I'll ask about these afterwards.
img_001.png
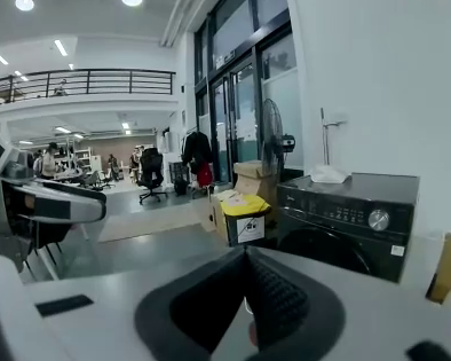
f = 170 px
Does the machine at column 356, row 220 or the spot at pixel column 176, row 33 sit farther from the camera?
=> The spot at pixel column 176, row 33, it's more distant.
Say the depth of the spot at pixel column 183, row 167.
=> About 4.65 m from the camera.
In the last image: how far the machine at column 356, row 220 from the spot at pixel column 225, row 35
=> It comes to 4.08 m.
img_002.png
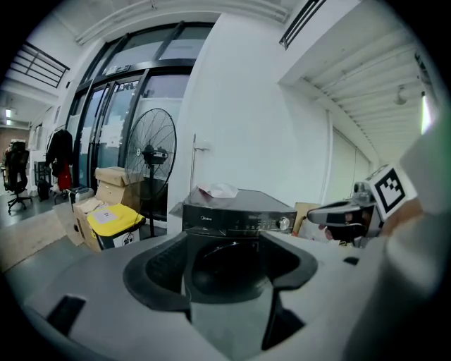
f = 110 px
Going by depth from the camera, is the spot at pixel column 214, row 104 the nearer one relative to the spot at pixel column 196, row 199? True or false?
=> false
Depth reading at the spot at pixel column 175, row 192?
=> Roughly 1.12 m.
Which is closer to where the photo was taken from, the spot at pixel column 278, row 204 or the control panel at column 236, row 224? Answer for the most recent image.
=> Pretty sure it's the control panel at column 236, row 224.
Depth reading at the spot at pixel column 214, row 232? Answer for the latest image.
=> Around 0.45 m.
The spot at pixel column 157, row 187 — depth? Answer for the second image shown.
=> 1.37 m or so.
